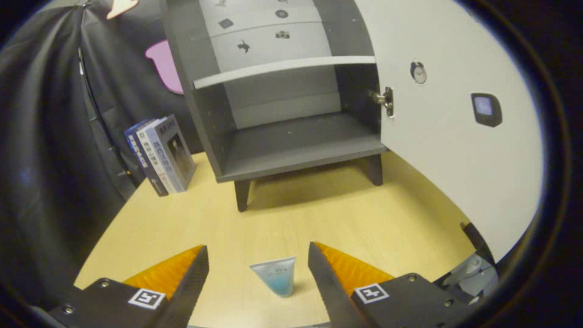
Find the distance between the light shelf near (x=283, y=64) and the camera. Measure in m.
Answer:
0.289
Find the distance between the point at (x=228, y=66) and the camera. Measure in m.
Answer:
0.501
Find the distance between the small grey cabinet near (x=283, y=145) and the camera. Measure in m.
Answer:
0.461
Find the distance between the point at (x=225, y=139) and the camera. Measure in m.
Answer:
0.452
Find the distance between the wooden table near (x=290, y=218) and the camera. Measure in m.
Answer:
0.415
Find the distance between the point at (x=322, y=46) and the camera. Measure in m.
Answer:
0.514
